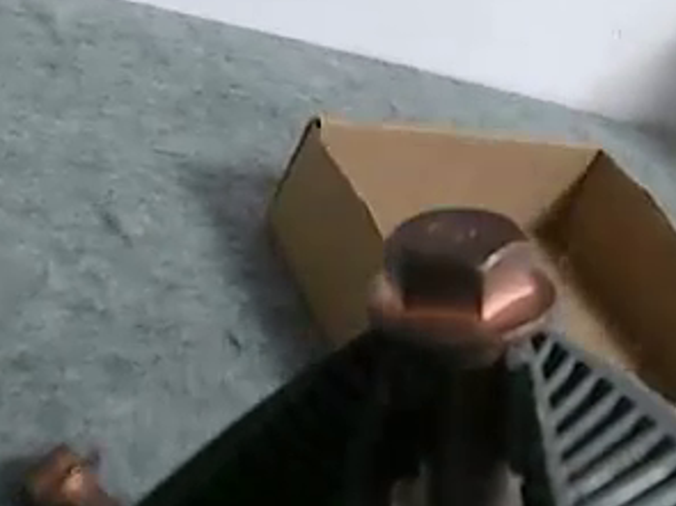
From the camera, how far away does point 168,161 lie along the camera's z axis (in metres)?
0.40

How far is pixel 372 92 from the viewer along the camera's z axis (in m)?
0.51

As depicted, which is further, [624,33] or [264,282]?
[624,33]

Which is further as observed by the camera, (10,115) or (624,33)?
(624,33)

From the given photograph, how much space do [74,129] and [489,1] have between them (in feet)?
0.81

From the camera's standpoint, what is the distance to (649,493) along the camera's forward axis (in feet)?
0.31

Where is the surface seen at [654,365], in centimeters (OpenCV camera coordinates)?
(13.0, 4.7, 41.9)

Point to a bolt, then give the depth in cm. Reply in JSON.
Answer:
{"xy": [459, 285], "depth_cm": 11.1}

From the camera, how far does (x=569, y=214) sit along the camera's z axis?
0.46 meters

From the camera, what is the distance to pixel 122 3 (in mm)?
479

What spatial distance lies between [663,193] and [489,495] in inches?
18.95

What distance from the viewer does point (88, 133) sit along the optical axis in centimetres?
39.3

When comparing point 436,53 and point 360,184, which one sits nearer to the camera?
point 360,184

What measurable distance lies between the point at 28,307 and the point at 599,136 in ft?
1.23

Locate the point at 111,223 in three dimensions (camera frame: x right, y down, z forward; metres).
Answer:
(-0.074, -0.010, 0.359)

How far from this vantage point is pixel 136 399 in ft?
1.00

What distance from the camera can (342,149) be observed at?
376 mm

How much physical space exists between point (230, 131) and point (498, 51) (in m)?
0.20
